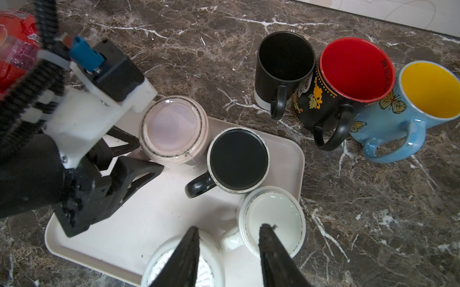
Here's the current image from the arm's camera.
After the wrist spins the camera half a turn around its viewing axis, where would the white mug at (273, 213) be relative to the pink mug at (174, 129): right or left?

left

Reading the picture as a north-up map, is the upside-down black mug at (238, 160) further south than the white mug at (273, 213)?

no

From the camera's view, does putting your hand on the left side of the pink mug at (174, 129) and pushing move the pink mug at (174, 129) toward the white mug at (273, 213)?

yes

